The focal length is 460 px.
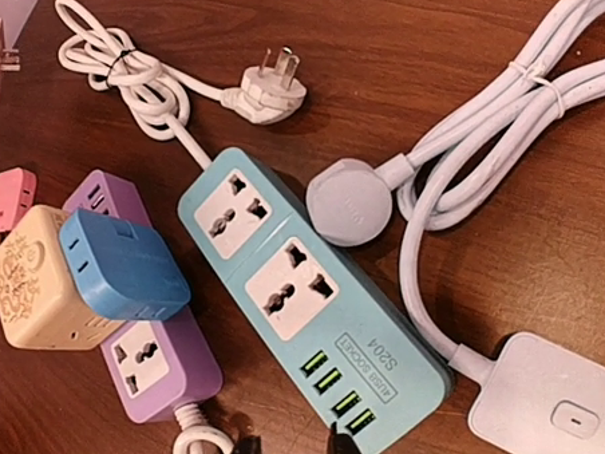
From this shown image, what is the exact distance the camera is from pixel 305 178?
0.785 feet

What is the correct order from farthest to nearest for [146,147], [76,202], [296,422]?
[146,147] > [76,202] > [296,422]

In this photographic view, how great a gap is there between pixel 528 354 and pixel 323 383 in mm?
82

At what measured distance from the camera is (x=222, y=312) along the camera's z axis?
24.2cm

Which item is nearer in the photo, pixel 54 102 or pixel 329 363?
pixel 329 363

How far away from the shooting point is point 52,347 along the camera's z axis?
0.203 metres

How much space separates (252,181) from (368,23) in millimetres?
119

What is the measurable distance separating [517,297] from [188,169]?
202 millimetres

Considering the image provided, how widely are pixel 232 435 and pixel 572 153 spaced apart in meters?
0.219

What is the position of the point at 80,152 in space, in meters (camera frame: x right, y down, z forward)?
(-0.180, -0.060, 0.336)

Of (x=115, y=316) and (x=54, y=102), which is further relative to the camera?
(x=54, y=102)

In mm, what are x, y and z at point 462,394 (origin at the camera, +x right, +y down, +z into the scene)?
(70, 73, 181)

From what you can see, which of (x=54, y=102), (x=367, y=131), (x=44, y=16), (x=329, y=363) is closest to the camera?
(x=329, y=363)

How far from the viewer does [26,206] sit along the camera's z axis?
0.348 m

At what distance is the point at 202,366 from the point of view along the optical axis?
22.3 cm

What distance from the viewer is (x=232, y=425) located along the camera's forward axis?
0.735ft

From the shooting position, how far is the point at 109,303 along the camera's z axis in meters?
0.179

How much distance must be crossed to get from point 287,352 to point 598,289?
0.452ft

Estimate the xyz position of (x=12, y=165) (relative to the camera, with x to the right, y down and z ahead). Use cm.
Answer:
(-29.2, -6.0, 39.1)

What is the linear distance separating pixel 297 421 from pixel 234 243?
9.3cm

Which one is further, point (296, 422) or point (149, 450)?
point (149, 450)

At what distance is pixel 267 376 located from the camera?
0.730 ft

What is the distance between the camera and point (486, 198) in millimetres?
196
